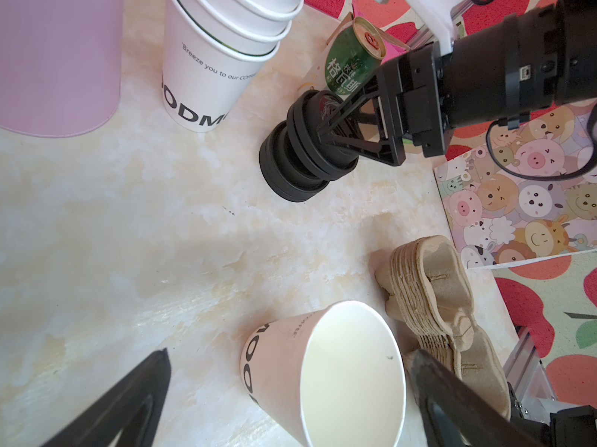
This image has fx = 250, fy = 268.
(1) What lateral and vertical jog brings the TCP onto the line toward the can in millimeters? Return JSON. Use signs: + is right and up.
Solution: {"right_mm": 83, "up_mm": 119}
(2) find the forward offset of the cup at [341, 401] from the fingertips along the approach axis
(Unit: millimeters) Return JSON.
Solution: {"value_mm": 53}
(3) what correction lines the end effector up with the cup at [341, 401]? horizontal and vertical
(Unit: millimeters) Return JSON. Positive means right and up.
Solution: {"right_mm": 42, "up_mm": -119}
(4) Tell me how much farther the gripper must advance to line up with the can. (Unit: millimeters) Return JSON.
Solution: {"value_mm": 271}
